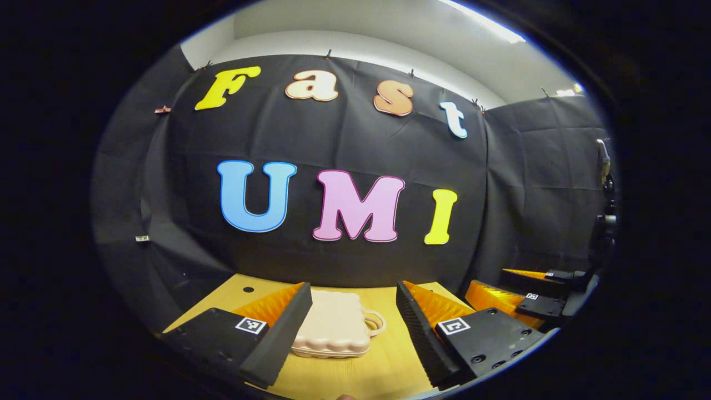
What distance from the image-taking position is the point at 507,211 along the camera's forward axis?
801mm

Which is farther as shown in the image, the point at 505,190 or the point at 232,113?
the point at 505,190

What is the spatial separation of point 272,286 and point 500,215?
1.322 meters

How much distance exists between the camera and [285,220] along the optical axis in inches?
24.86

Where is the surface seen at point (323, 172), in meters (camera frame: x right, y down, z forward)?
(-0.132, -0.129, 0.639)

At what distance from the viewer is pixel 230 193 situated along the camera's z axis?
548mm

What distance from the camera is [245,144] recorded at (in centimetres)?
55.2

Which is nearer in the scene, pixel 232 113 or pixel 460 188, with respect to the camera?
pixel 232 113

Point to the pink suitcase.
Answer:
(334, 327)

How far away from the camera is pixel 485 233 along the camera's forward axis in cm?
86.0

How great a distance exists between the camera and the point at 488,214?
876 millimetres

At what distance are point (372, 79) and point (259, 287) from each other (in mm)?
1298

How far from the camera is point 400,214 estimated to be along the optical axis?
74.8 centimetres

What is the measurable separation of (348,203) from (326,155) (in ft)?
0.729

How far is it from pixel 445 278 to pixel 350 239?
0.664 meters

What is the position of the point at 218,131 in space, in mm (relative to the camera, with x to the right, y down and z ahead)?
(-574, -330, 500)

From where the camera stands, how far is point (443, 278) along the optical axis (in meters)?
0.884
